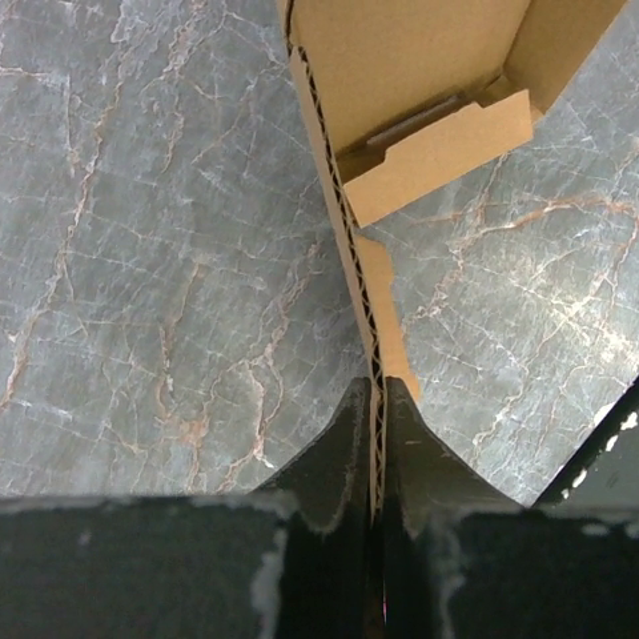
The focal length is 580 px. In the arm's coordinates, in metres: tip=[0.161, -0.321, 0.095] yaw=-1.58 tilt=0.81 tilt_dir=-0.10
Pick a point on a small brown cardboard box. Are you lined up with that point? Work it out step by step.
Small brown cardboard box: pixel (431, 79)
Where the gripper would land if it went straight down: (358, 350)
Gap right in the image ≈ 0.022 m
Gap up in the image ≈ 0.093 m
Image right, in the arm's axes = (cos(yaw), sin(yaw)) = (cos(-1.58), sin(-1.58)) = (-0.009, -1.000)
Image up, in the arm's axes = (-sin(yaw), cos(yaw)) = (1.000, -0.009)
Move = gap right × image right + gap up × image up = 0.022 × (-0.009, -1.000) + 0.093 × (1.000, -0.009) = (0.093, -0.023) m
Goal = tip + move = (0.161, -0.321) + (0.093, -0.023) = (0.254, -0.344) m
Length of the move = √(0.093² + (-0.023)²) = 0.096 m
Lined up (within 0.02 m)? 0.096 ≥ 0.02, so no
